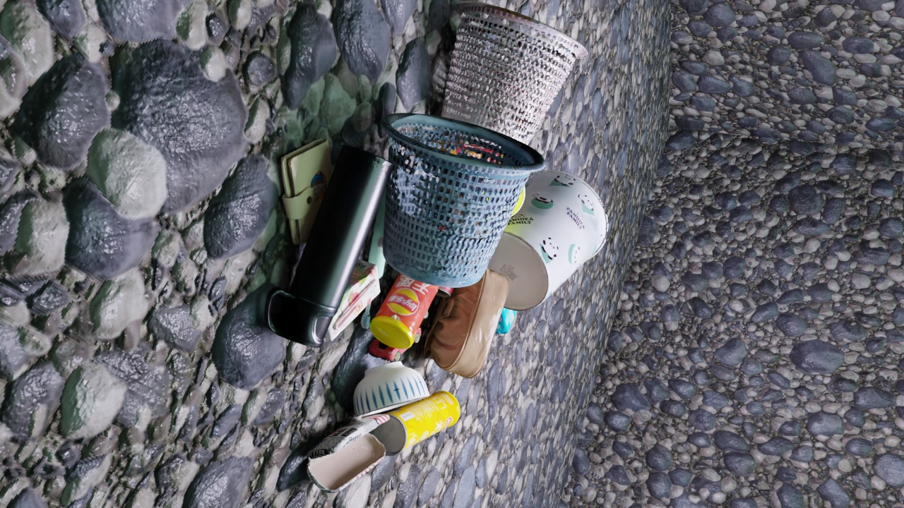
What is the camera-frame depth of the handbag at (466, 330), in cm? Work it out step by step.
Edge pixels: (488, 269), (450, 372)
Actual span across the view ≈ 20.1 cm
Apparent span = √((488 - 450)² + (372 - 269)²) = 110 px
Focal length ≈ 650 px
Depth = focal length · actual span / apparent span = 650 · 20.1 / 110 = 118.8 cm
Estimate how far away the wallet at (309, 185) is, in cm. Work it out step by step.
Edge pixels: (301, 147), (305, 242)
Actual span across the view ≈ 11.7 cm
Apparent span = √((305 - 301)² + (242 - 147)²) = 95 px
Depth = focal length · actual span / apparent span = 650 · 11.7 / 95 = 80.1 cm
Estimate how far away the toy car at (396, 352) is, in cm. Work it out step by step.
Edge pixels: (368, 350), (420, 337)
Actual span across the view ≈ 8.7 cm
Apparent span = √((420 - 368)² + (350 - 337)²) = 54 px
Depth = focal length · actual span / apparent span = 650 · 8.7 / 54 = 104.7 cm
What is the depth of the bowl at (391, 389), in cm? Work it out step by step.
Edge pixels: (353, 404), (425, 382)
Actual span across the view ≈ 11.7 cm
Apparent span = √((425 - 353)² + (404 - 382)²) = 75 px
Depth = focal length · actual span / apparent span = 650 · 11.7 / 75 = 101.4 cm
